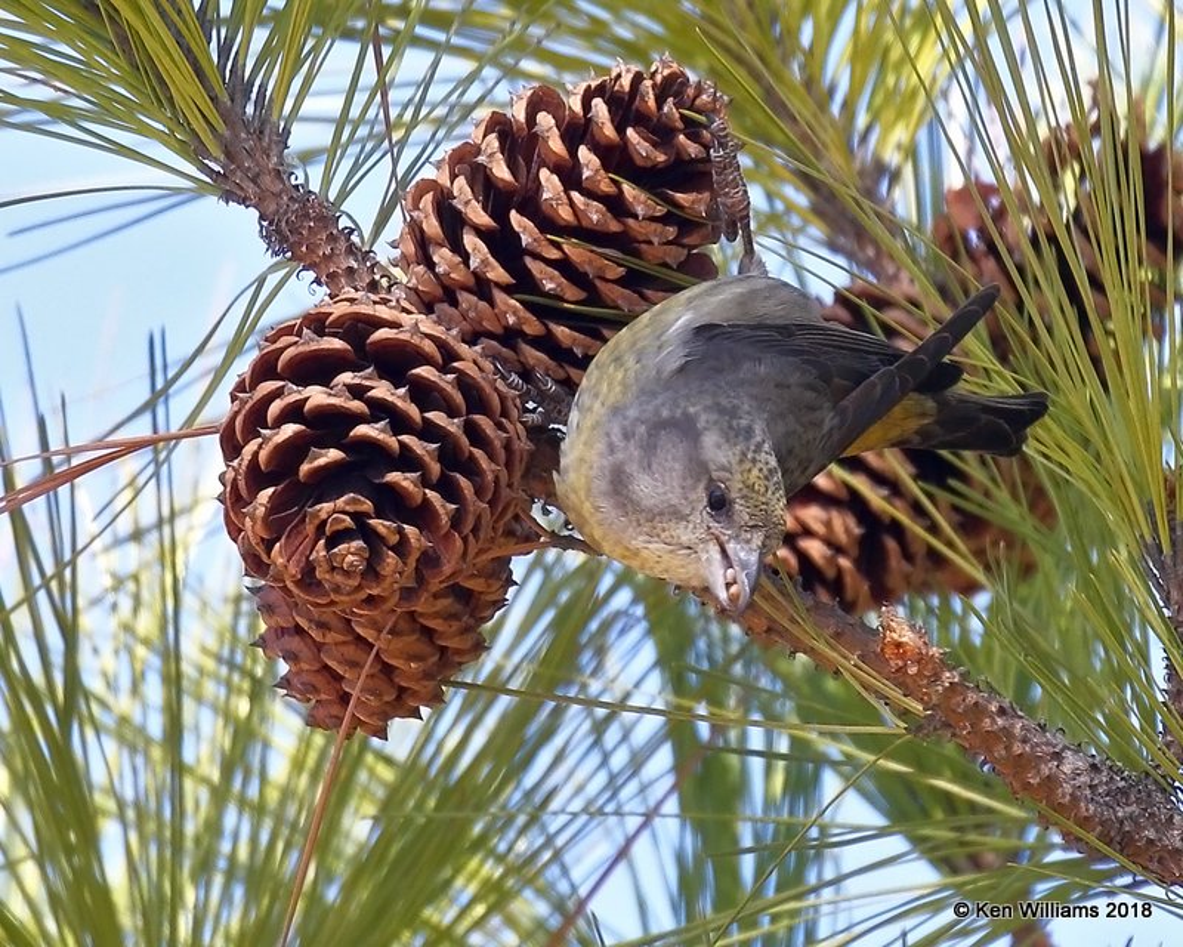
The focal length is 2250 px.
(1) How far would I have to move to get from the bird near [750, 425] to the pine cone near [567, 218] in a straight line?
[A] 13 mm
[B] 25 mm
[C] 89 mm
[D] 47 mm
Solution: [C] 89 mm
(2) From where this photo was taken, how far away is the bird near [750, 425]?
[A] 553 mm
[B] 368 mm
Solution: [A] 553 mm
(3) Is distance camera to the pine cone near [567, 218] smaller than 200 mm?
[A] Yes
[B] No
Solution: [B] No
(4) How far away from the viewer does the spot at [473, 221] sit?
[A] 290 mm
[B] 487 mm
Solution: [B] 487 mm
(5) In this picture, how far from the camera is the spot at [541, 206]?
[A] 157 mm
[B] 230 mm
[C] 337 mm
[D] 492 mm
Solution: [D] 492 mm
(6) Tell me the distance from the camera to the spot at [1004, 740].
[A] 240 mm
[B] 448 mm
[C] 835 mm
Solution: [B] 448 mm
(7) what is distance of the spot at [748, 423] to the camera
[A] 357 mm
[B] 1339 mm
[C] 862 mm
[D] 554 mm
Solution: [D] 554 mm
